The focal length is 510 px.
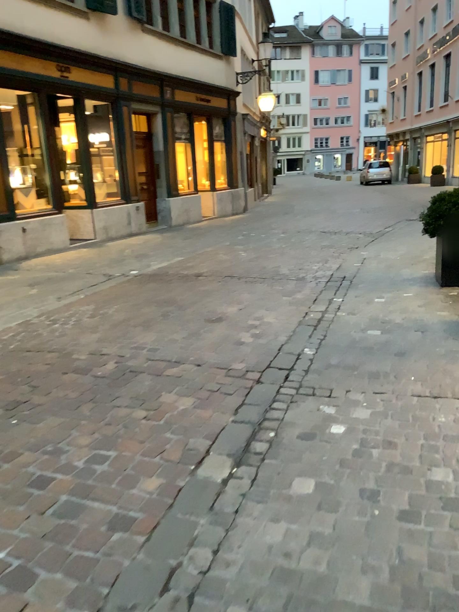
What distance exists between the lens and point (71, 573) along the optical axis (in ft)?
5.55

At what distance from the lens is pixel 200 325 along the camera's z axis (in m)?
4.22

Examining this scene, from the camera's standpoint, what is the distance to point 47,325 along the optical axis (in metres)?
4.43

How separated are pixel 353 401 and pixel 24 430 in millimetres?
1766

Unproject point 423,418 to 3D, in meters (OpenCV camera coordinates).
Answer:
(0.99, 0.61, 2.59)

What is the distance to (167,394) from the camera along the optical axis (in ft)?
9.83

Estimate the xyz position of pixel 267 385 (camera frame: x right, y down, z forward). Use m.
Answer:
(0.24, 0.53, 3.13)

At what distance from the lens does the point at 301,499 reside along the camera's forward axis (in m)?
2.03

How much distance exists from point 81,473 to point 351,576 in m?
1.21

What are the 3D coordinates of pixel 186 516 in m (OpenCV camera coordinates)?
(-0.16, 0.84, 1.97)

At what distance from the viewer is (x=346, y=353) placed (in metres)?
3.58

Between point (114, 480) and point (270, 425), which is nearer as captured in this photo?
point (114, 480)

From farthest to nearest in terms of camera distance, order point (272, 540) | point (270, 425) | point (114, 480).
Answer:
point (270, 425), point (114, 480), point (272, 540)

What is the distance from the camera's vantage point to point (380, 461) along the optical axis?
7.38ft

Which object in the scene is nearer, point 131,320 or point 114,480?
point 114,480

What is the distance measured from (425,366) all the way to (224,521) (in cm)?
189

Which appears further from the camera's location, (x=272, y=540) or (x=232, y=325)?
(x=232, y=325)

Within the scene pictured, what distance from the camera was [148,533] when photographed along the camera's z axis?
74.0 inches

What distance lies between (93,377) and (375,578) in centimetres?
212

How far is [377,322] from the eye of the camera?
4207 millimetres

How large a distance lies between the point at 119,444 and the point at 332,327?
223 cm

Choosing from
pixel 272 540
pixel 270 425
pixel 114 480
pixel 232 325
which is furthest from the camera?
pixel 232 325

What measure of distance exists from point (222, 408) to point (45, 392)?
1.09 metres
